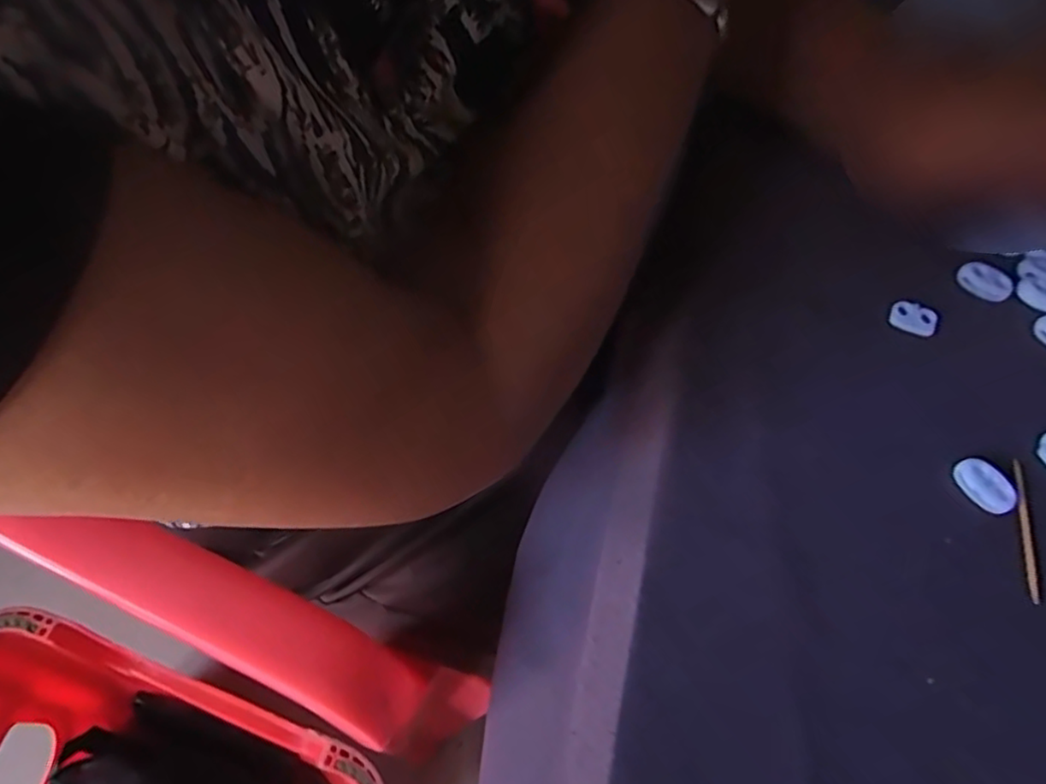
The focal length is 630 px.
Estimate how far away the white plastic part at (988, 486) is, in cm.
24.5
